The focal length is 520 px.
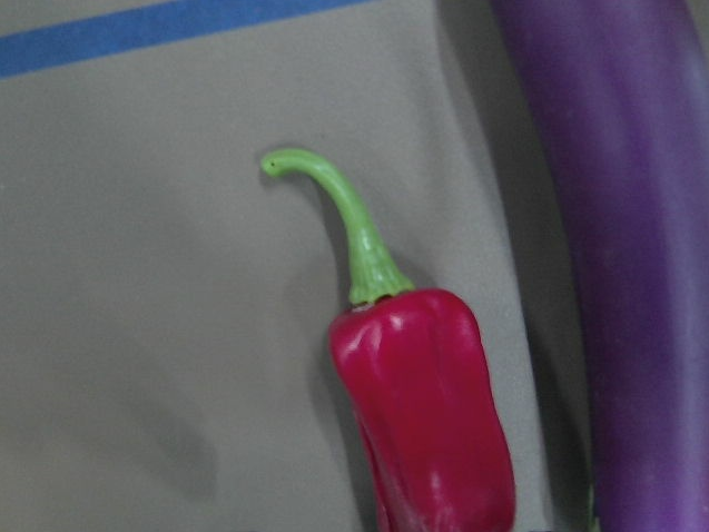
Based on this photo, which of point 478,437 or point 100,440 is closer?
point 478,437

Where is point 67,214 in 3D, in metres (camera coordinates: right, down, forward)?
(-0.081, -0.015, 0.146)

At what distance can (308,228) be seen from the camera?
152 mm

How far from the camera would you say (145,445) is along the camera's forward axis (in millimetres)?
164

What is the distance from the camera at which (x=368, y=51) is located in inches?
5.60

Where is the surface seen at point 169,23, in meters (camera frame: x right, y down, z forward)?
(-0.049, -0.064, 0.137)

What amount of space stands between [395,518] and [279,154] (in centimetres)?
10.9

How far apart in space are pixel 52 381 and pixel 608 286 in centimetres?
16.2

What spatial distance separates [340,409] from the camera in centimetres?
16.6

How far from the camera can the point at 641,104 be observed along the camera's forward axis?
0.117m

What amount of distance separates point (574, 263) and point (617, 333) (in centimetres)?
2.1

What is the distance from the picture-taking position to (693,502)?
14.2 centimetres

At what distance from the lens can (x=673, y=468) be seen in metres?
0.141

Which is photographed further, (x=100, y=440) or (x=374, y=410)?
(x=100, y=440)

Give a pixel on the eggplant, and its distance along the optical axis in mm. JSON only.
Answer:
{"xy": [633, 223], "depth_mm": 125}

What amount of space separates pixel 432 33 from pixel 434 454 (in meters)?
0.115

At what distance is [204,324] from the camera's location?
15.6 cm

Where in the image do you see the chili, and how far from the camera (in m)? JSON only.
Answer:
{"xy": [427, 422], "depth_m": 0.138}
